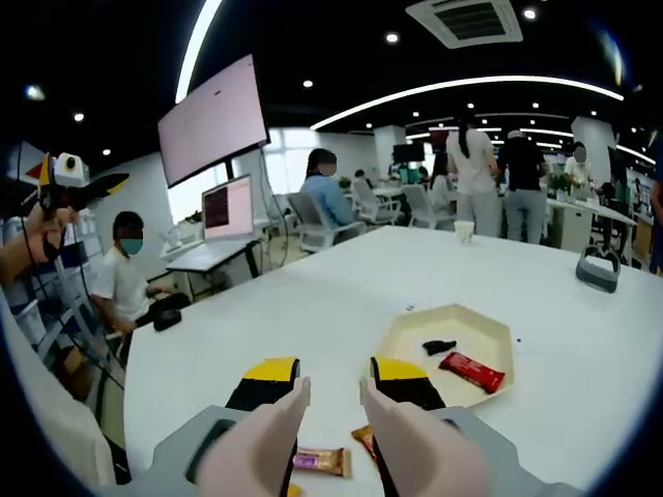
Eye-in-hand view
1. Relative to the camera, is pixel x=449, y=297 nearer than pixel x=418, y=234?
Yes.
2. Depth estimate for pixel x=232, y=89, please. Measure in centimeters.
50.4
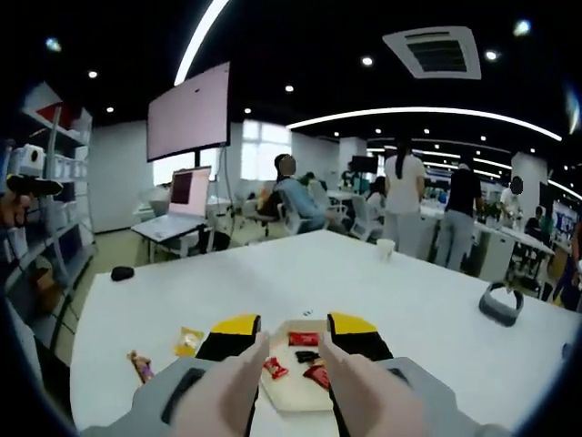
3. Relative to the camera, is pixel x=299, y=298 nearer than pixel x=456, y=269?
Yes.
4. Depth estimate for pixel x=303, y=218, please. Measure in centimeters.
190.0
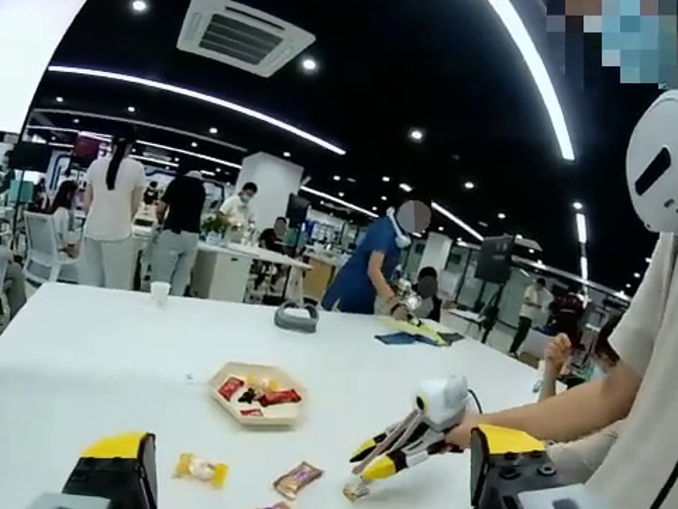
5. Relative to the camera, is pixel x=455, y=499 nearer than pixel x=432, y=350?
Yes.
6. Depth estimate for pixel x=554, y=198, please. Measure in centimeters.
362.7
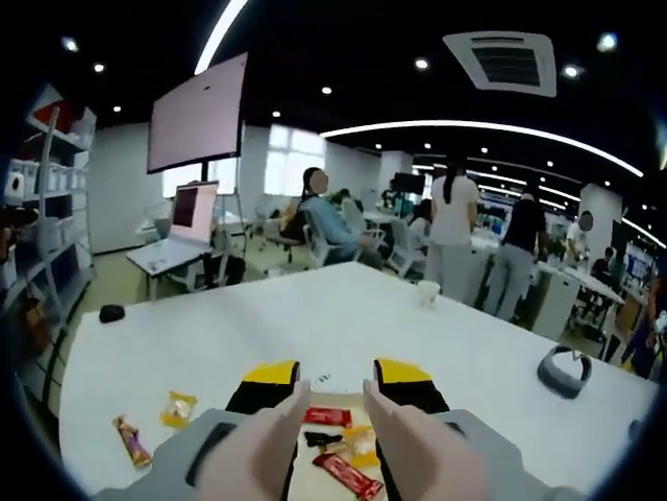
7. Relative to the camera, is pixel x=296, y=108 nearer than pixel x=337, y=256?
No.
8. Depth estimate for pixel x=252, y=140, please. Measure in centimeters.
409.7
